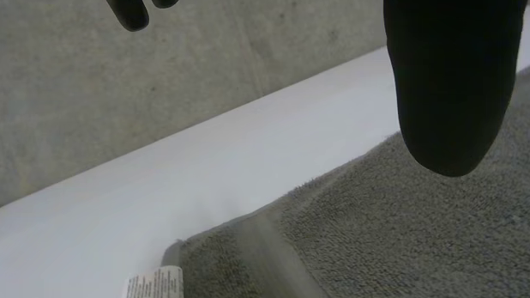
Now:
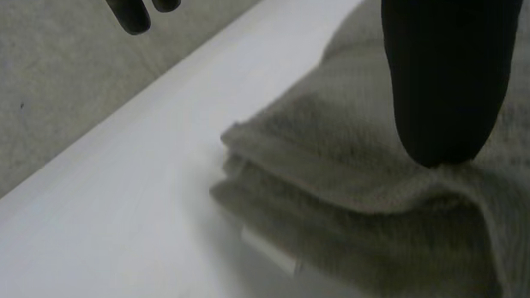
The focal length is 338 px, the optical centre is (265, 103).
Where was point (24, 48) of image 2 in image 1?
[170, 45]
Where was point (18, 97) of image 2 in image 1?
[152, 82]
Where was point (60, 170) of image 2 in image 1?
[174, 151]
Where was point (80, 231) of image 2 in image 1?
[222, 206]
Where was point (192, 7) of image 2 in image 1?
[305, 46]
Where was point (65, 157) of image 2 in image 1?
[175, 142]
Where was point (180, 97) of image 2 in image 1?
[294, 122]
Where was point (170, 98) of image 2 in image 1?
[282, 119]
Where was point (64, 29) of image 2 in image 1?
[203, 38]
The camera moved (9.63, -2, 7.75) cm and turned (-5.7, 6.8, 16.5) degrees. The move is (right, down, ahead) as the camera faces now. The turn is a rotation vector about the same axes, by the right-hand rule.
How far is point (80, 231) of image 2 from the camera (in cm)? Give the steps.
Match in image 1: (222, 206)
Lens distortion: small
Corrected for the turn = (222, 206) rotated by (5.7, -6.8, -16.5) degrees = (209, 186)
Shift in x = 209 - 80 = 129 px
Pixels from centre = 209 - 265 = -56 px
Depth = (focal length * move right - pixels from centre * move ahead) / shift = (338 * 9.63 - (-56) * 7.75) / 129 = (3254.94 - (-434)) / 129 = 3688.94 / 129 = 28.6 cm
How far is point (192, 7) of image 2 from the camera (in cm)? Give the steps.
Match in image 1: (305, 46)
Lens distortion: small
Corrected for the turn = (305, 46) rotated by (5.7, -6.8, -16.5) degrees = (243, 8)
Shift in x = 243 - 192 = 51 px
Pixels from centre = 243 - 265 = -22 px
Depth = (focal length * move right - pixels from centre * move ahead) / shift = (338 * 9.63 - (-22) * 7.75) / 51 = (3254.94 - (-170.5)) / 51 = 3425.44 / 51 = 67.2 cm
